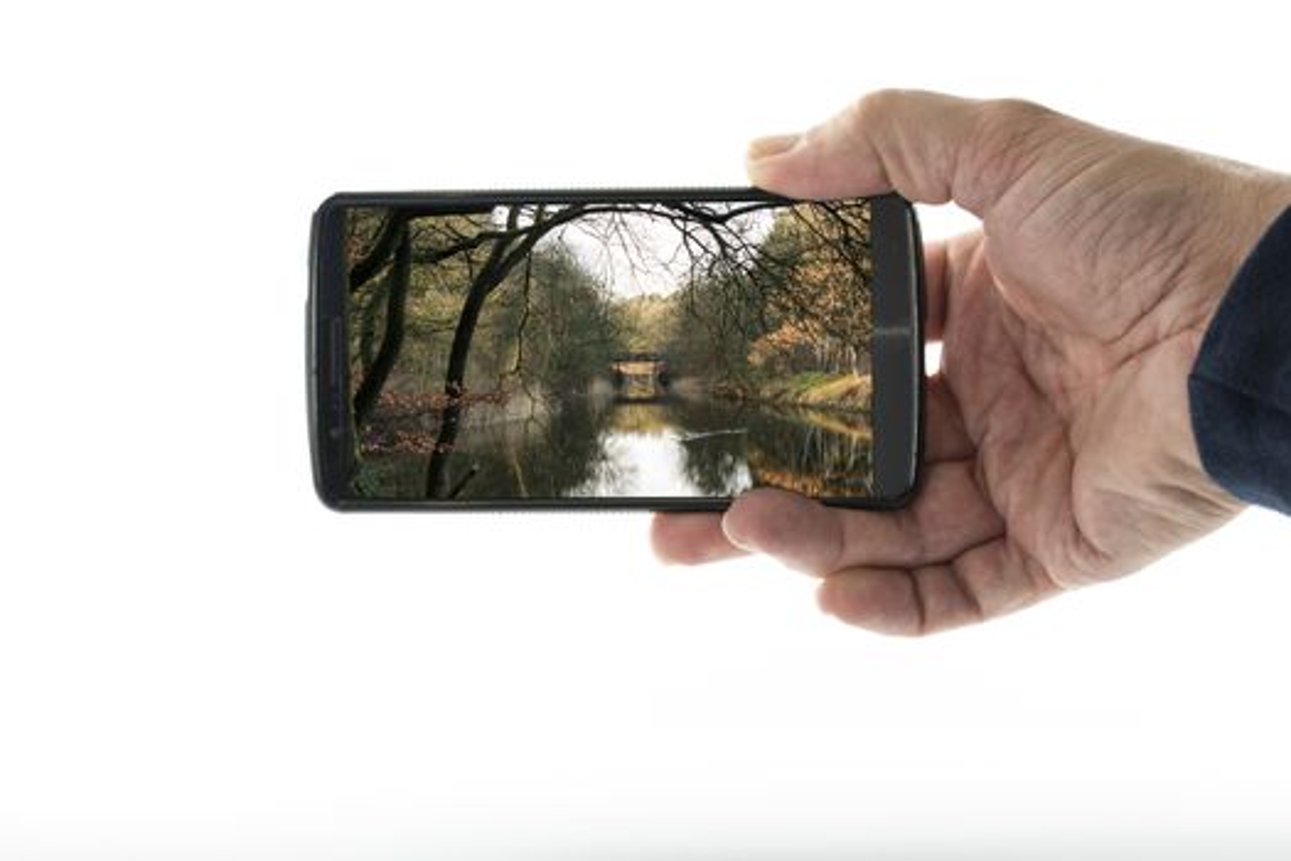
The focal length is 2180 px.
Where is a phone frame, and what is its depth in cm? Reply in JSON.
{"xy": [886, 350], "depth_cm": 51.9}
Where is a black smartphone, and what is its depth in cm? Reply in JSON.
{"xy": [613, 348], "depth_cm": 52.8}
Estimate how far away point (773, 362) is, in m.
0.524
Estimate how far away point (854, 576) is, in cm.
52.9
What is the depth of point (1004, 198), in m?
0.502
